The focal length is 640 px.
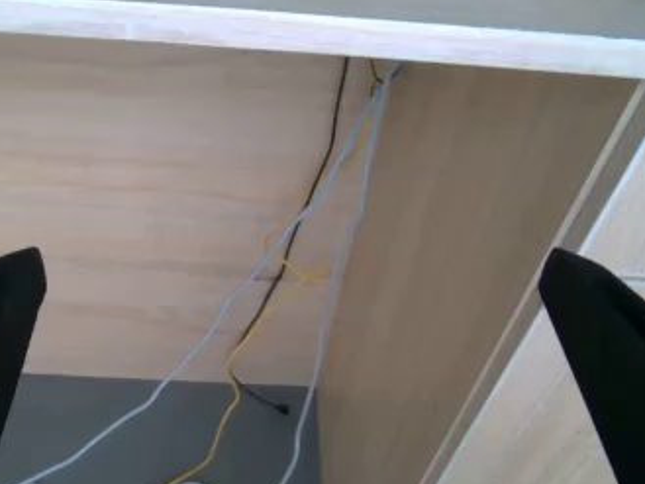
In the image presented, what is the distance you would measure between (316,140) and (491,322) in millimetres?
482

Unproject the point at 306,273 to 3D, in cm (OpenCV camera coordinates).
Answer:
(-2.8, 5.5, 111.4)

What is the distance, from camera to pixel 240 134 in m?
0.95

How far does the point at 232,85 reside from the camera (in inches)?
35.42

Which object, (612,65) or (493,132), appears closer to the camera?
(612,65)

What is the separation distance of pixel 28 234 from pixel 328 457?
0.65m

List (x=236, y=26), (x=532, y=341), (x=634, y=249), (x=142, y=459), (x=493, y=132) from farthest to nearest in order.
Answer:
(x=142, y=459) > (x=493, y=132) > (x=532, y=341) > (x=634, y=249) > (x=236, y=26)

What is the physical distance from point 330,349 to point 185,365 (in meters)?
0.31

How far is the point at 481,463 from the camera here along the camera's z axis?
0.61 metres

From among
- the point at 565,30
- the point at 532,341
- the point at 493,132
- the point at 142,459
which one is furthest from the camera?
the point at 142,459

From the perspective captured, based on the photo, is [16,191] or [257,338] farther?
[257,338]

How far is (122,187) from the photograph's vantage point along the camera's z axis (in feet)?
3.25

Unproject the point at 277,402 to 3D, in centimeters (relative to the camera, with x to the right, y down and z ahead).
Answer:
(-9.2, 32.6, 129.5)

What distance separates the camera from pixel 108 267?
3.598 ft

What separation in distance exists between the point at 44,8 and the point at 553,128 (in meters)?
0.37

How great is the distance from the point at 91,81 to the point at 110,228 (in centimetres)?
25.8

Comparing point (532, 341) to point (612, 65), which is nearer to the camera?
point (612, 65)

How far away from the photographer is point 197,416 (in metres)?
1.25

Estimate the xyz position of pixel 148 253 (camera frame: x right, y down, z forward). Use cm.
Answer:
(-29.6, 2.1, 108.1)

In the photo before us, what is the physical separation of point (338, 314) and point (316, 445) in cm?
28.9

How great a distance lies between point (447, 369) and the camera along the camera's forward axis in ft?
2.08

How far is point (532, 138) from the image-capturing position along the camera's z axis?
20.32 inches

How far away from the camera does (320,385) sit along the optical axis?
4.132 ft
